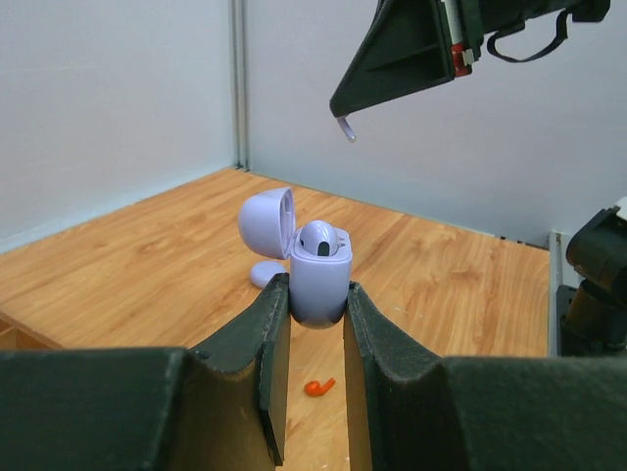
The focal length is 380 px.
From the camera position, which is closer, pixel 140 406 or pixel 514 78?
pixel 140 406

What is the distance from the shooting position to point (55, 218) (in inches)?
24.67

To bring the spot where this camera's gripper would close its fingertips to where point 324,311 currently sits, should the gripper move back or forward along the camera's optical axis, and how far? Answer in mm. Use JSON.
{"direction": "back", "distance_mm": 27}

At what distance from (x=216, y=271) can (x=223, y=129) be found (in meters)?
0.502

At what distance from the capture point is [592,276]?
1.327ft

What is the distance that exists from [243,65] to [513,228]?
698mm

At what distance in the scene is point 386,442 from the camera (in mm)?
61

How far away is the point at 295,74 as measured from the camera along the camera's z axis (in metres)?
0.850

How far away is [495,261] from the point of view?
614 mm

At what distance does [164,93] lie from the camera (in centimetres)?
74.8

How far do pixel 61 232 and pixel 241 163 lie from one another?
0.482m

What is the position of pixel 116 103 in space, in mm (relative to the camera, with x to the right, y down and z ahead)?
(-357, -237, 665)

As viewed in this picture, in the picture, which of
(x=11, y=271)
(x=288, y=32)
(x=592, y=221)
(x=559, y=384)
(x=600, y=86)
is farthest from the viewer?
(x=288, y=32)

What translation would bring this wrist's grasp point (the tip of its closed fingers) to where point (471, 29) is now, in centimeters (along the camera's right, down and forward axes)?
(9.6, -14.9, 8.7)

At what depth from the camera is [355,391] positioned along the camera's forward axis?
99 millimetres

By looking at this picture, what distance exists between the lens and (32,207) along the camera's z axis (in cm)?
59.2

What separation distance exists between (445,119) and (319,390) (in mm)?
583

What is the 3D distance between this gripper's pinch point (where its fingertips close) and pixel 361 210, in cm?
61.8

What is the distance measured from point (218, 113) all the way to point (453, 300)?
0.682 meters

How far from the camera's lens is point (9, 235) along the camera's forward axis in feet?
1.876

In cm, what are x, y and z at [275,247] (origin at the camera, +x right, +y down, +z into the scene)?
(-1.4, 0.3, 12.2)

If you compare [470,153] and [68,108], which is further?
[470,153]

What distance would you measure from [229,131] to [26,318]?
63.9 centimetres

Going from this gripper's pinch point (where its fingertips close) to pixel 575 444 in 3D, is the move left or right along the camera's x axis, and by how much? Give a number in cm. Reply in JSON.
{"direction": "right", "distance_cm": 2.1}

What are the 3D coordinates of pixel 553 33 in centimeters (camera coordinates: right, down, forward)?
(37.6, -33.0, 60.9)

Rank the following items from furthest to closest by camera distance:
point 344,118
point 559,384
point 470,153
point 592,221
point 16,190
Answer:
point 470,153 → point 16,190 → point 592,221 → point 344,118 → point 559,384

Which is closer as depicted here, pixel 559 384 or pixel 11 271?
pixel 559 384
